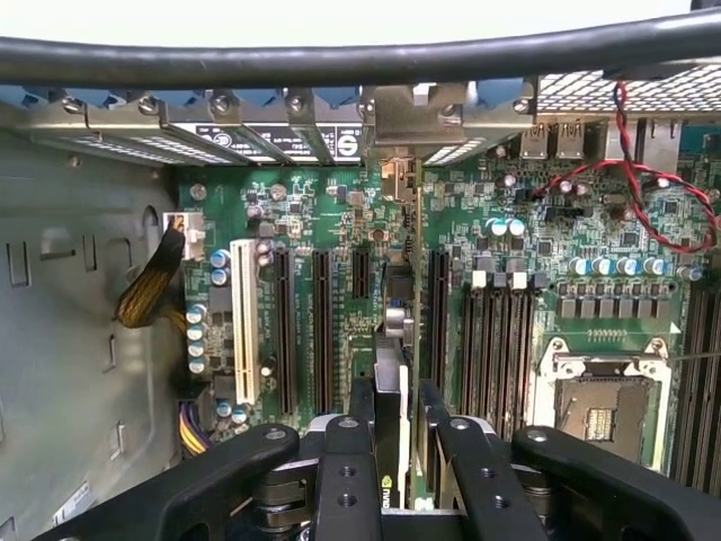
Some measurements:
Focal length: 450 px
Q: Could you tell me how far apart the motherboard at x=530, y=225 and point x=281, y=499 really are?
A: It's about 19.0 centimeters.
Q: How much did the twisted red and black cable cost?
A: The photo can't tell us that
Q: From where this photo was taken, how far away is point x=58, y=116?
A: Roughly 11.8 centimeters from the viewpoint.
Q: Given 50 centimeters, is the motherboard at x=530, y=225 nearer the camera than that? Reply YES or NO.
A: YES
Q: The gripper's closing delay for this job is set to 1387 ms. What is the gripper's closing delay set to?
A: 1387 ms
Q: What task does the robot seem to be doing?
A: Inserting or removing an expansion card
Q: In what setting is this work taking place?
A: Inside an open computer case
